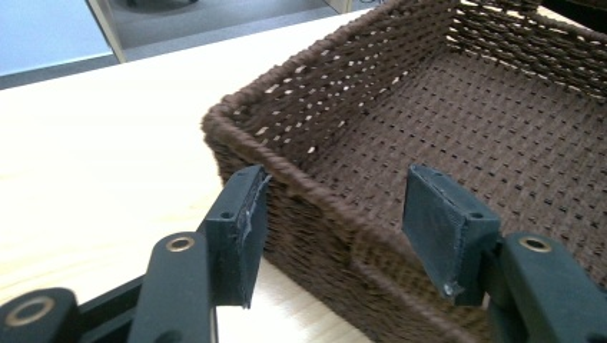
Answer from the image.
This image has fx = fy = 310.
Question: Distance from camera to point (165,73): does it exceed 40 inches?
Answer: Nope.

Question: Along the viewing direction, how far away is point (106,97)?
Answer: I'd estimate 13.2 inches.

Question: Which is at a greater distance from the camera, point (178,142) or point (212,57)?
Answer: My answer is point (212,57).

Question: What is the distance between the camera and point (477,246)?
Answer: It's about 2.8 inches away.

